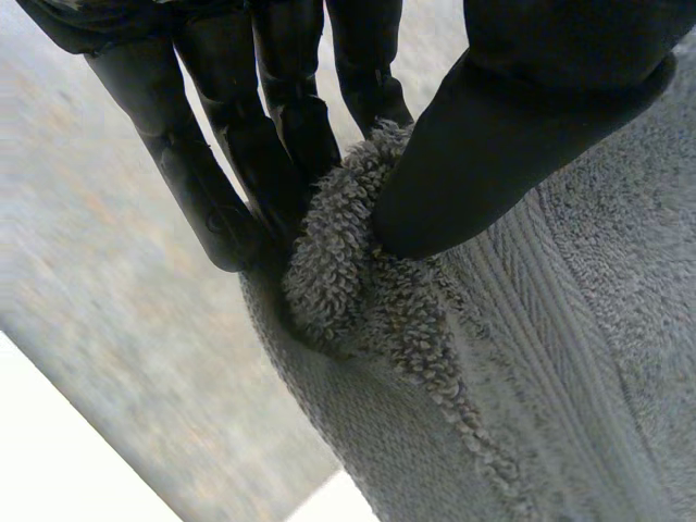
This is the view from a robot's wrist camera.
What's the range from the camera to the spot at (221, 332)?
About 69.3 centimeters from the camera.
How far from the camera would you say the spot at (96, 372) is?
It's roughly 66.2 centimeters from the lens.
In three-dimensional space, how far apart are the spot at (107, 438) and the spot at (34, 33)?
About 63.1 centimeters apart.
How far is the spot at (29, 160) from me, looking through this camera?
About 64.4 centimeters from the camera.
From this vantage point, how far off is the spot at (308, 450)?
I'd say 71.5 centimeters.
